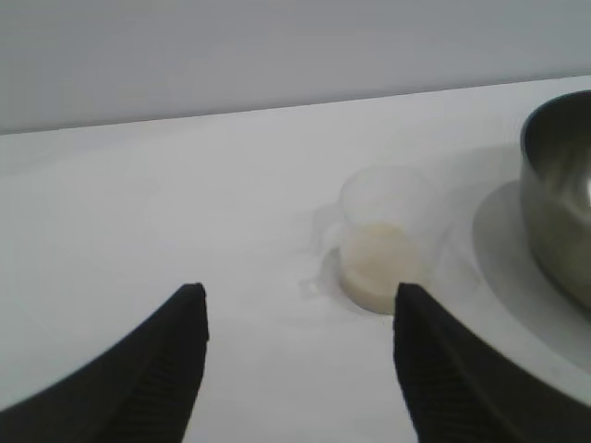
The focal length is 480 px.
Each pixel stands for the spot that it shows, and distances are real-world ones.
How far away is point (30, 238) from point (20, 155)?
0.125m

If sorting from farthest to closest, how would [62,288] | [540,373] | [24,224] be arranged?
[24,224], [62,288], [540,373]

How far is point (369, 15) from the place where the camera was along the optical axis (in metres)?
0.481

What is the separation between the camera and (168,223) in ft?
1.252

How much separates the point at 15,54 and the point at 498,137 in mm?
465

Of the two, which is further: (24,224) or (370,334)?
(24,224)

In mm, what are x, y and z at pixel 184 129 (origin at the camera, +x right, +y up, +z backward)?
(-121, 81, -490)

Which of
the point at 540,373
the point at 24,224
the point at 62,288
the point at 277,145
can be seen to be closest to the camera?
the point at 540,373

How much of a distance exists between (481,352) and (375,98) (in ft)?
1.579

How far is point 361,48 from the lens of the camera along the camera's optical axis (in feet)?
1.670

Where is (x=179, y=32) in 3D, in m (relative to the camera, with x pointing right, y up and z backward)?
(-0.115, 0.166, -0.452)

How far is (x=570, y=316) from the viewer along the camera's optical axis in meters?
0.314

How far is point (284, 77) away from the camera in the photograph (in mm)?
513

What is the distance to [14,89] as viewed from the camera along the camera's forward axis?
46.1 cm

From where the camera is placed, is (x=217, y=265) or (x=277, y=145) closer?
(x=217, y=265)

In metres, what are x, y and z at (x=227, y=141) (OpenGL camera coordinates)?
(-0.074, 0.067, -0.474)

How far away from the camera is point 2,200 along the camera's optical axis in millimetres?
401

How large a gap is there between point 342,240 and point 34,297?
0.213m

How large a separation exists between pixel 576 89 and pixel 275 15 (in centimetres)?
36.3

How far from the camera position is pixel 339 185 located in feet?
1.380

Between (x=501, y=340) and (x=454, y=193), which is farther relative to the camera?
(x=454, y=193)

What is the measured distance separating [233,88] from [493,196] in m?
0.282

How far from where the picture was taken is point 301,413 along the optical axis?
26.2 cm
